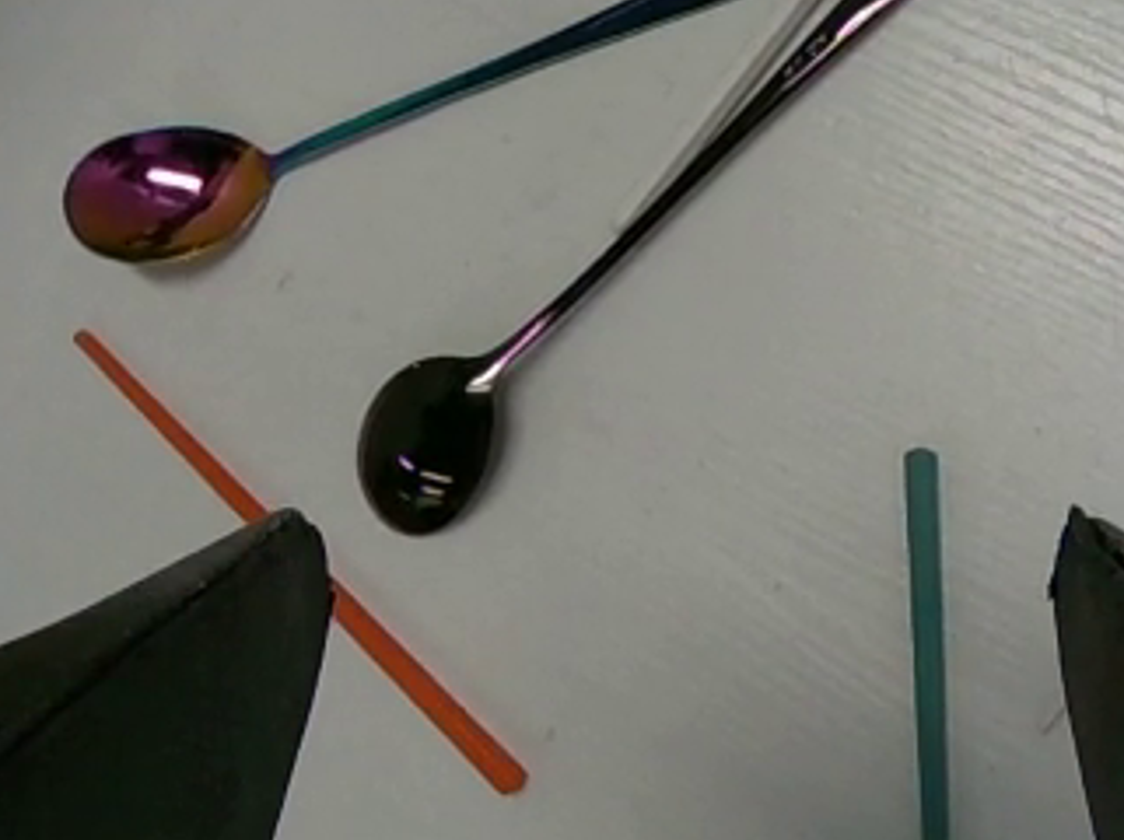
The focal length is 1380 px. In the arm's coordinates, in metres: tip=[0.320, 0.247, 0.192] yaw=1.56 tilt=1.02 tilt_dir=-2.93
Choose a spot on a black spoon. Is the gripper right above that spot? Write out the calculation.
Black spoon: pixel (432, 425)
Going straight down, the gripper lands at: (974, 531)
Offset right in the image ≈ -0.136 m
Offset up in the image ≈ 0.026 m
Image right, in the arm's axes = (cos(yaw), sin(yaw)) = (cos(1.56), sin(1.56)) = (0.011, 1.000)
Image up, in the arm's axes = (-sin(yaw), cos(yaw)) = (-1.000, 0.011)
Move = offset right · image right + offset up · image up = -0.136 · (0.011, 1.000) + 0.026 · (-1.000, 0.011) = (-0.027, -0.136) m
Goal = tip + move = (0.320, 0.247) + (-0.027, -0.136) = (0.293, 0.111) m
Distance to move = √((-0.027)² + (-0.136)²) = 0.139 m
Lined up (within 0.02 m)? 0.139 ≥ 0.02, so no
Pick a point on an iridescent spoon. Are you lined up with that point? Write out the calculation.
Iridescent spoon: pixel (166, 194)
Going straight down, the gripper lands at: (974, 531)
Offset right in the image ≈ -0.216 m
Offset up in the image ≈ 0.090 m
Image right, in the arm's axes = (cos(yaw), sin(yaw)) = (cos(1.56), sin(1.56)) = (0.011, 1.000)
Image up, in the arm's axes = (-sin(yaw), cos(yaw)) = (-1.000, 0.011)
Move = offset right · image right + offset up · image up = -0.216 · (0.011, 1.000) + 0.090 · (-1.000, 0.011) = (-0.092, -0.215) m
Goal = tip + move = (0.320, 0.247) + (-0.092, -0.215) = (0.228, 0.032) m
Distance to move = √((-0.092)² + (-0.215)²) = 0.234 m
Lined up (within 0.02 m)? 0.234 ≥ 0.02, so no
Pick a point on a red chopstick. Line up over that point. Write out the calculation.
Red chopstick: pixel (362, 624)
Going straight down, the gripper lands at: (974, 531)
Offset right in the image ≈ -0.164 m
Offset up in the image ≈ -0.027 m
Image right, in the arm's axes = (cos(yaw), sin(yaw)) = (cos(1.56), sin(1.56)) = (0.011, 1.000)
Image up, in the arm's axes = (-sin(yaw), cos(yaw)) = (-1.000, 0.011)
Move = offset right · image right + offset up · image up = -0.164 · (0.011, 1.000) + (-0.027) · (-1.000, 0.011) = (0.025, -0.164) m
Goal = tip + move = (0.320, 0.247) + (0.025, -0.164) = (0.345, 0.083) m
Distance to move = √(0.025² + (-0.164)²) = 0.166 m
Lined up already (within 0.02 m)? 0.166 ≥ 0.02, so no
